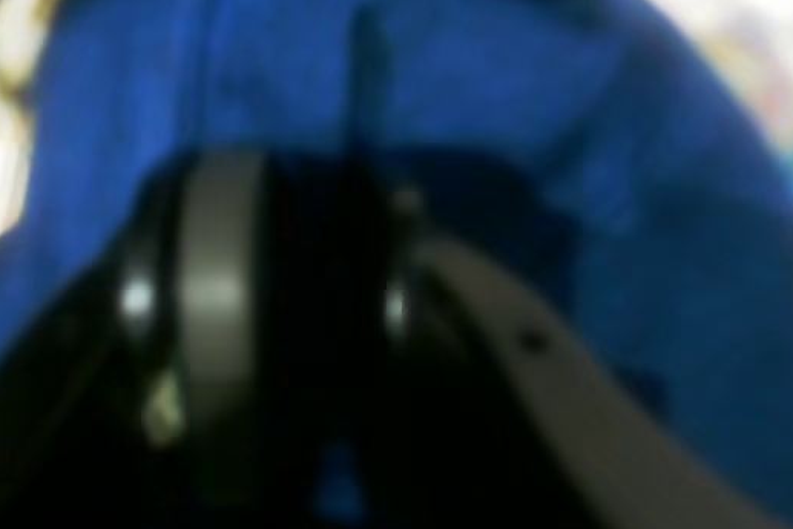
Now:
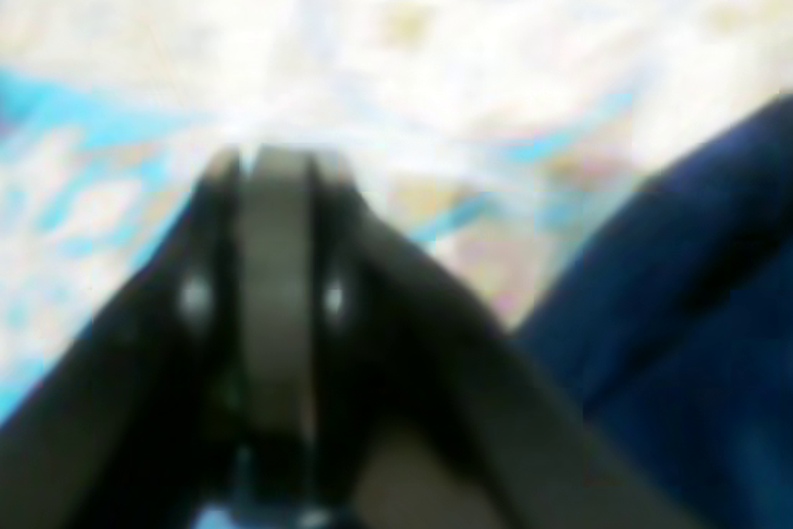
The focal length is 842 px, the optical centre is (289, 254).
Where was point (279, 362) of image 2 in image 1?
moved
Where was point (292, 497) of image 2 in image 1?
moved
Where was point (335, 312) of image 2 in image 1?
moved
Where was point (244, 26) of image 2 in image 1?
out of view
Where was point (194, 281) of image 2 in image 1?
on the gripper
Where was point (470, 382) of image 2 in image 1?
on the gripper
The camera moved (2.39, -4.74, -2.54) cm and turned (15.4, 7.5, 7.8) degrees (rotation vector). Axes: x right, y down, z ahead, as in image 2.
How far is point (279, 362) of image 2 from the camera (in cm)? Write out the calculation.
Same point in image 1: it moved, so can't triangulate
Depth by eye ≈ 9.3 cm
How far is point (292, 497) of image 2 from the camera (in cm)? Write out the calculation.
Same point in image 1: it moved, so can't triangulate
Depth by eye ≈ 9.7 cm
